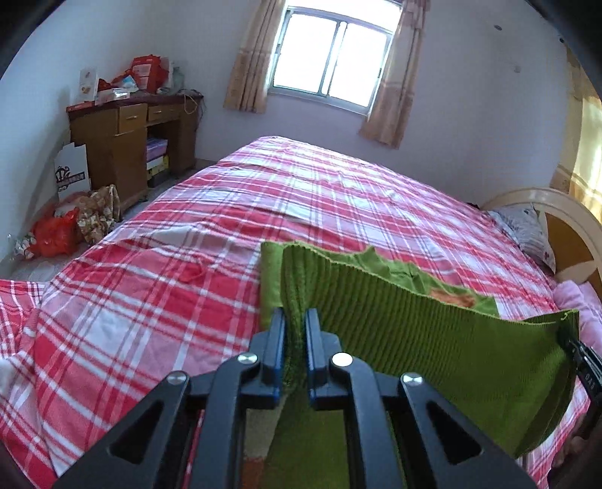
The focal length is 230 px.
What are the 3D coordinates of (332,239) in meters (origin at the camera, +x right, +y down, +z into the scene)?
(0.065, -0.027, 0.382)

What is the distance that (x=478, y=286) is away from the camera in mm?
396

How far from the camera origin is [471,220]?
0.878 metres

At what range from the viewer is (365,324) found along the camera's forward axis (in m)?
0.137

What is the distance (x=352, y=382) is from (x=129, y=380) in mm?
177

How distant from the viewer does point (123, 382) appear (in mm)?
126

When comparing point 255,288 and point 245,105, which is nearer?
point 255,288

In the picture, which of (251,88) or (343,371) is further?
(251,88)

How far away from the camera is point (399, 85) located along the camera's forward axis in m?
1.403

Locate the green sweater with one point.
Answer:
(433, 339)

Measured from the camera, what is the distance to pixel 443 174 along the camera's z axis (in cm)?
182.3

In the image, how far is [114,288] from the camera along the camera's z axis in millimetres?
192

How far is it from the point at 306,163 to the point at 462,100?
201.8 cm

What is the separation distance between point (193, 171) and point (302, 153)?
58.98 inches

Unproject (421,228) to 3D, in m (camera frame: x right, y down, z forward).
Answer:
(0.343, -0.074, 0.550)

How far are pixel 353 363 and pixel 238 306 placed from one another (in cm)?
17.3

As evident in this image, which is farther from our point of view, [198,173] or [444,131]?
[444,131]

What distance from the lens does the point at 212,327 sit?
0.198 metres
